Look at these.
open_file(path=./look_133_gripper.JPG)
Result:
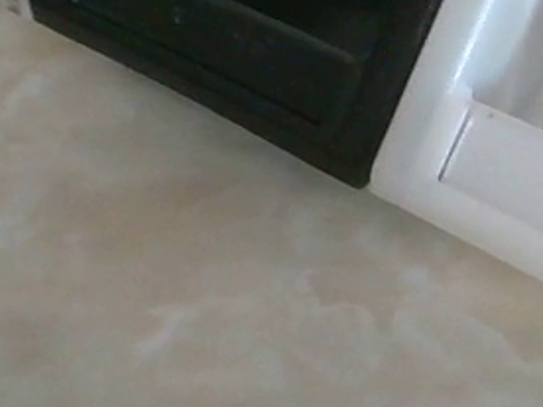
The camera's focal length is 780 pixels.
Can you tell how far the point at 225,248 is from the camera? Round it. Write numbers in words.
Twenty-one centimetres.
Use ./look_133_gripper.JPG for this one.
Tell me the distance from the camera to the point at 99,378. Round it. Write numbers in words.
Eighteen centimetres.
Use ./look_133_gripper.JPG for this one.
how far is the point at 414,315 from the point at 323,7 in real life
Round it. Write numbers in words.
Thirteen centimetres.
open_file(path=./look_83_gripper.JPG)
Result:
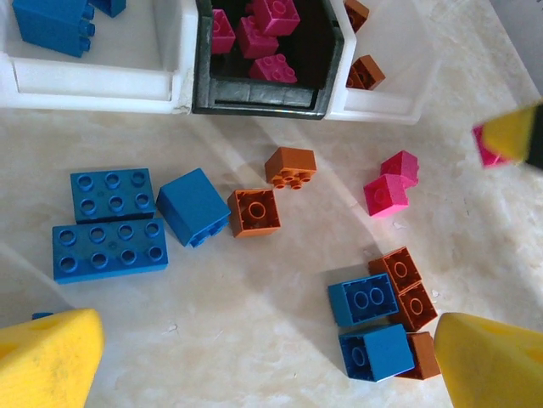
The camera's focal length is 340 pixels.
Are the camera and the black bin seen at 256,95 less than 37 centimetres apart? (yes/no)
Yes.
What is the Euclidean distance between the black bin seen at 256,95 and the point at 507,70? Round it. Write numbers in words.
Fifty-three centimetres.
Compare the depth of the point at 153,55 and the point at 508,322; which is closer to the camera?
The point at 153,55.
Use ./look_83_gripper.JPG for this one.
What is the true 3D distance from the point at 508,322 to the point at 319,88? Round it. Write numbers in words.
Thirty-one centimetres.
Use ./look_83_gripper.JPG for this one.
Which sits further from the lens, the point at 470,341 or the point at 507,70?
The point at 507,70.
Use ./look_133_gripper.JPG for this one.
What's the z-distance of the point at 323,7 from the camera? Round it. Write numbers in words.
Twenty-seven centimetres.
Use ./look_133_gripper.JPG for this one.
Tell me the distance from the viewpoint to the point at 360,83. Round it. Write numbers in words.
Eighteen centimetres.
